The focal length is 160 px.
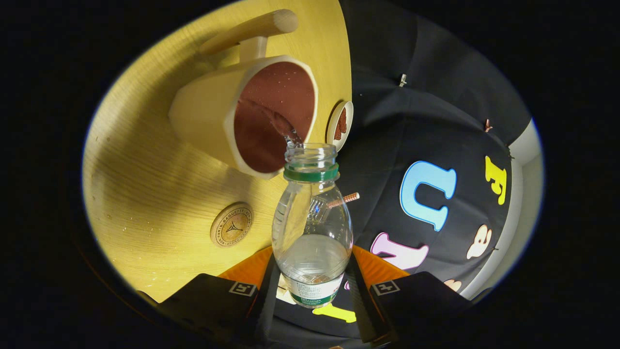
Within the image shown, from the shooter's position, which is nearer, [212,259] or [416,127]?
[212,259]

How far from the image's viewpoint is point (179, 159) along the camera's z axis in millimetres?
110

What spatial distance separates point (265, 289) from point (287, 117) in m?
0.14

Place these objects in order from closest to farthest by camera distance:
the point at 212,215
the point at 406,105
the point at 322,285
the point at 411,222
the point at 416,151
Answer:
the point at 322,285
the point at 212,215
the point at 411,222
the point at 416,151
the point at 406,105

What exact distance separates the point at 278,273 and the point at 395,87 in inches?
46.06

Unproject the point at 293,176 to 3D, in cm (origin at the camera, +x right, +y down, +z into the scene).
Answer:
(-1.1, -0.3, 8.9)

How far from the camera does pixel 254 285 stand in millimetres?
68

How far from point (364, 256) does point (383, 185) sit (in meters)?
0.60

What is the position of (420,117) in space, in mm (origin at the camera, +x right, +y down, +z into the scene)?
(645, -438, 726)

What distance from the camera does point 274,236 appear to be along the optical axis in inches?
3.99

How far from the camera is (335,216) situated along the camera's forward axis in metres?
0.09

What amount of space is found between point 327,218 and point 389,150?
0.72 meters

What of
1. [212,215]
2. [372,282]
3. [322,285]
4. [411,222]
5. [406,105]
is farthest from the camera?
[406,105]

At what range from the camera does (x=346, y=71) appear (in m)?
0.40

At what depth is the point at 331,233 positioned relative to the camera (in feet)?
0.30

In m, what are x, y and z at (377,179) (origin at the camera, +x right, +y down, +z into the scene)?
(0.279, -0.006, 0.659)

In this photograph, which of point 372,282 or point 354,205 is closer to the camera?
point 372,282

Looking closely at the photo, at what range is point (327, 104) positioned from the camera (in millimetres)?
382

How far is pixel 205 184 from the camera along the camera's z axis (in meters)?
0.15

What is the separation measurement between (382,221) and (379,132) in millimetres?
503

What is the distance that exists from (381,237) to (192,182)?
2.206 ft

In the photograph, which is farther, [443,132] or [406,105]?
[406,105]

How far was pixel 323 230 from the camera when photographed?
92 millimetres
